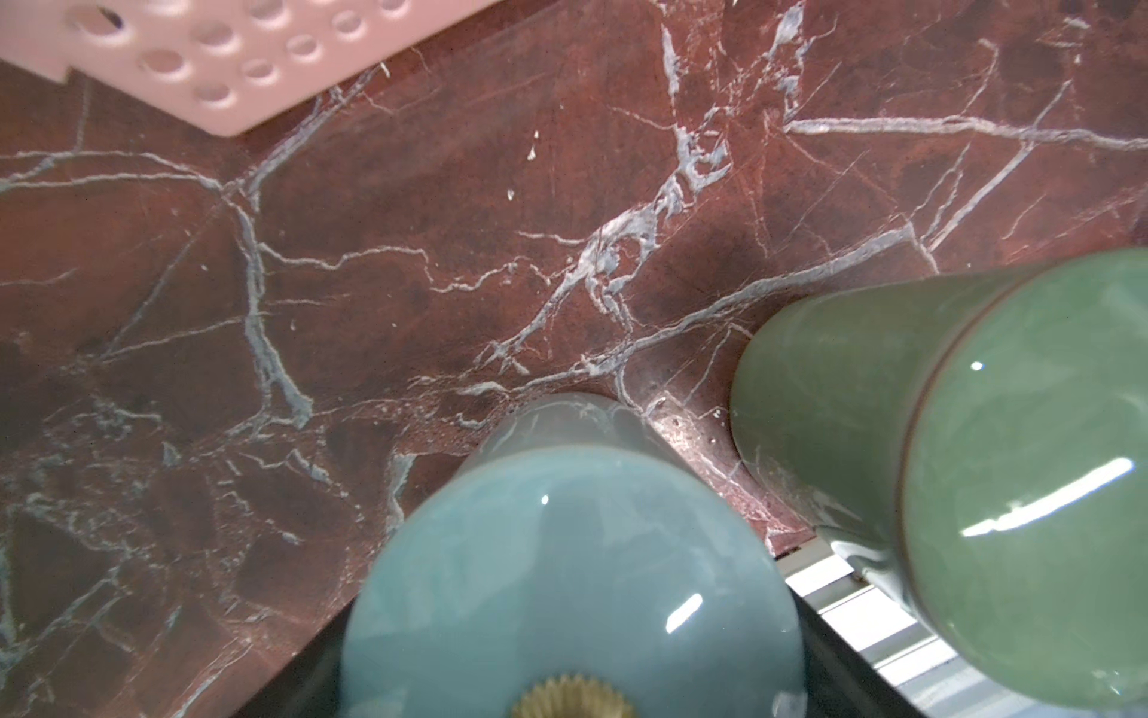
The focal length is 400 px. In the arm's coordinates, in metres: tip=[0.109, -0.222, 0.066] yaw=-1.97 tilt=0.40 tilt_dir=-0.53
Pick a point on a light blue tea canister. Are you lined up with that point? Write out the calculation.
Light blue tea canister: pixel (496, 599)
Spot straight below the gripper: (564, 485)
Error right in the picture ≈ -0.013 m
Error up in the picture ≈ 0.018 m (measured in the arm's xy plane; from this camera angle, the point appears below the landing spot)
Picture right, in the arm's axes = (cos(yaw), sin(yaw)) = (cos(-1.97), sin(-1.97)) = (-0.389, -0.921)
Picture up, in the arm's axes = (-sin(yaw), cos(yaw)) = (0.921, -0.389)
Move = error right × picture right + error up × picture up = -0.013 × (-0.389, -0.921) + 0.018 × (0.921, -0.389) = (0.022, 0.005) m
Target = tip + move = (0.109, -0.222) + (0.022, 0.005) = (0.131, -0.217) m
Length of the move = √(0.022² + 0.005²) = 0.023 m
Lined up (within 0.02 m)? 0.023 ≥ 0.02, so no
